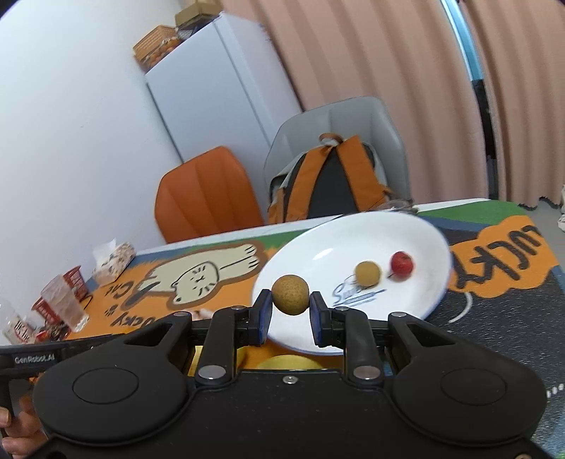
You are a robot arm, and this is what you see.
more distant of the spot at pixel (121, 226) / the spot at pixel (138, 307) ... the spot at pixel (121, 226)
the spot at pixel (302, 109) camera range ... 135.8 cm
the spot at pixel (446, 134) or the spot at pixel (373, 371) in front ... the spot at pixel (373, 371)
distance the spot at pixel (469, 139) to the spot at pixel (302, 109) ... 93.8 cm
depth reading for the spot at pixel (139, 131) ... 103.1 cm
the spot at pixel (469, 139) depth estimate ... 109.8 cm
